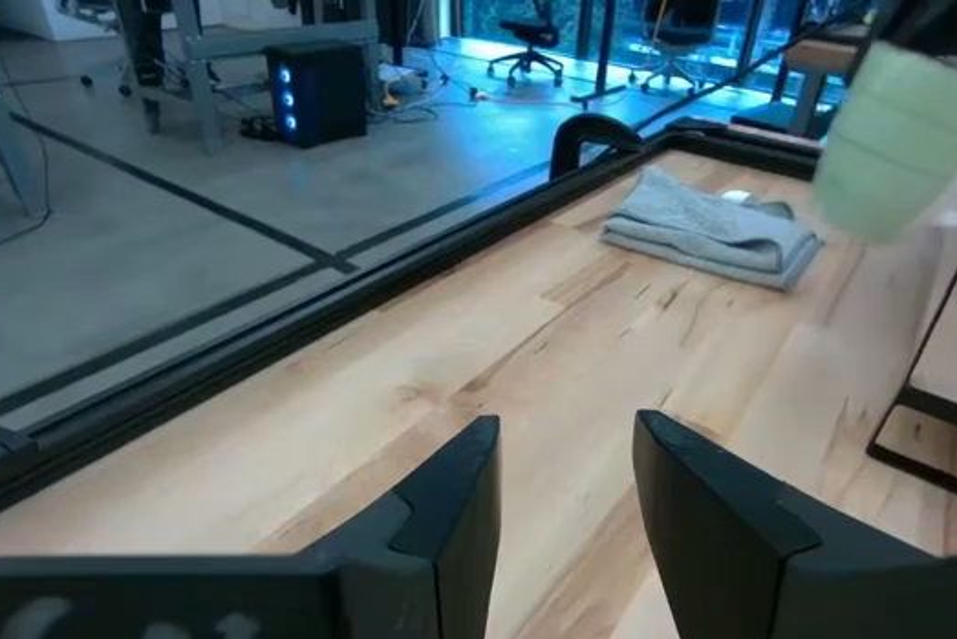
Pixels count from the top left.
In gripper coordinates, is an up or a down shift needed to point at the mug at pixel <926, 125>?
For pointing at the mug at pixel <926, 125>, the required vertical shift in the end effector's frame is up.
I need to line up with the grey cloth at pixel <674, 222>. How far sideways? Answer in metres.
For the grey cloth at pixel <674, 222>: 0.124 m right.
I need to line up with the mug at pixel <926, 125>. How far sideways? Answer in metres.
For the mug at pixel <926, 125>: 0.212 m right.
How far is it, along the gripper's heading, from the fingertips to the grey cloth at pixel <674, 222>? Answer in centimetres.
The grey cloth at pixel <674, 222> is 39.8 cm ahead.
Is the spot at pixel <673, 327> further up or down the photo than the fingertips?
The spot at pixel <673, 327> is further up in the photo.
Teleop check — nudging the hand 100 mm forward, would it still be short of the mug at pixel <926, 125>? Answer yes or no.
yes
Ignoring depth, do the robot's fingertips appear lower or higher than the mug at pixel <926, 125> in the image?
In the image, the robot's fingertips appear lower than the mug at pixel <926, 125>.
